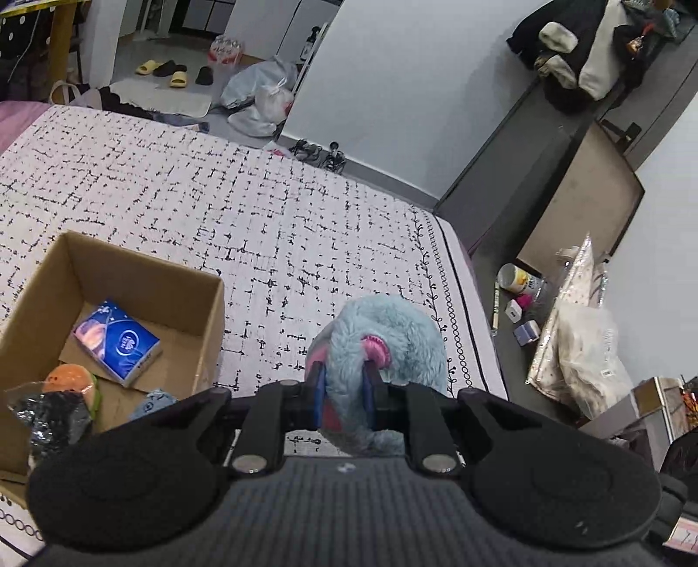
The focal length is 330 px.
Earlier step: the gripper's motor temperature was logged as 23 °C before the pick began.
In this image, is the fluffy light-blue plush toy at (x=384, y=332) over 20 centimetres away from the camera? Return JSON.
Answer:
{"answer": false}
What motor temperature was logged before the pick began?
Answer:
23 °C
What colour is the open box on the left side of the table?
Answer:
The open box is brown.
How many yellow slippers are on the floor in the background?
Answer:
There are two yellow slippers.
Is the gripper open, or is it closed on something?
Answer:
The gripper is closed on a fluffy object.
